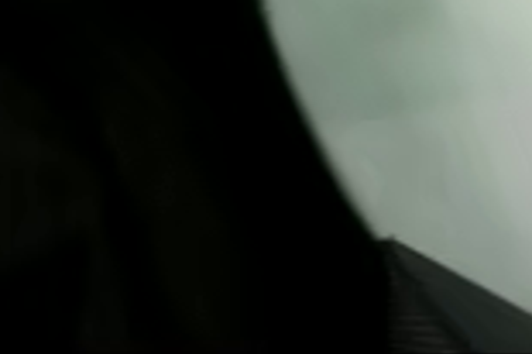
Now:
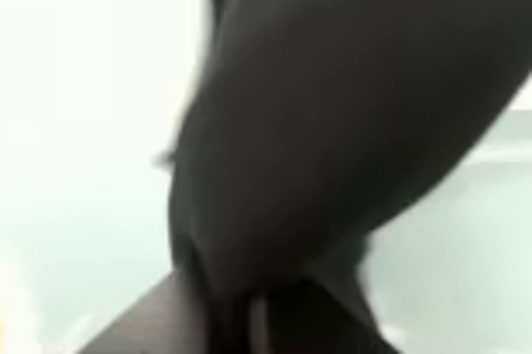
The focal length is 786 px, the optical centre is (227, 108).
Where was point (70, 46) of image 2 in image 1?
out of view
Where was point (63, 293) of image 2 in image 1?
out of view
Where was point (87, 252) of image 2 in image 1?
out of view
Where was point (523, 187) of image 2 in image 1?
out of view
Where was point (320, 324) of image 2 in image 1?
on the gripper
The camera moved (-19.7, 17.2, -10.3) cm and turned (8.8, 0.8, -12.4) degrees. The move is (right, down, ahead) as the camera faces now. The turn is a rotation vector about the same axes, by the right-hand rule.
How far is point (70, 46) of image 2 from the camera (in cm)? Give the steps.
Same point in image 1: out of view, so can't triangulate
Depth by eye ≈ 54.5 cm
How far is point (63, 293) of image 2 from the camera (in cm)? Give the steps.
Same point in image 1: out of view, so can't triangulate
Depth by eye ≈ 57.8 cm
